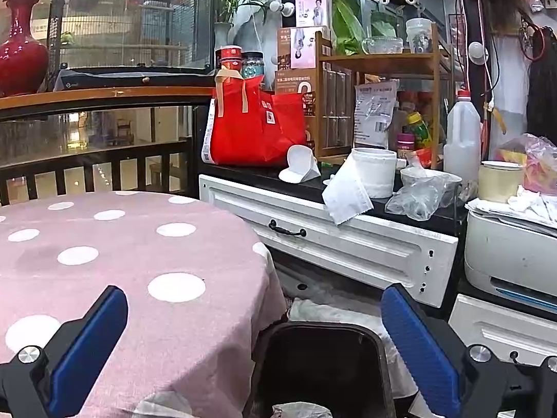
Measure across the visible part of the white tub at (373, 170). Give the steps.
Physical size ~ 10.4 cm
Opposite edges: (371, 198), (373, 148)
Size in the image = sqrt((373 - 371)**2 + (198 - 148)**2) = 50 px
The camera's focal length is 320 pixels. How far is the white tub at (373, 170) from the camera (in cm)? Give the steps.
Distance = focal length * physical size / size in the image = 320 * 10.4 / 50 = 66.6 cm
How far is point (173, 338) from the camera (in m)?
0.279
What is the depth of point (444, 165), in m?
0.653
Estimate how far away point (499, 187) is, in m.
0.453
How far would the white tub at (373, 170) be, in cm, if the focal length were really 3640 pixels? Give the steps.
Distance = focal length * physical size / size in the image = 3640 * 10.4 / 50 = 757.1 cm
